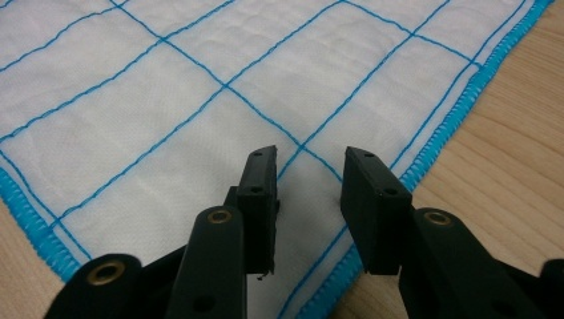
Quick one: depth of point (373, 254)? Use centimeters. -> Its depth is about 7.3 centimeters.
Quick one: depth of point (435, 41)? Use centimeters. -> Its depth is about 15.4 centimeters.
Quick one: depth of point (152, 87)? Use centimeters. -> Its depth is about 13.8 centimeters.
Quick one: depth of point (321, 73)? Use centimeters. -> Its depth is about 14.2 centimeters.
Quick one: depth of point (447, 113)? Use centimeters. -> Its depth is about 13.2 centimeters.
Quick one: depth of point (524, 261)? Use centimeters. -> Its depth is about 10.1 centimeters.
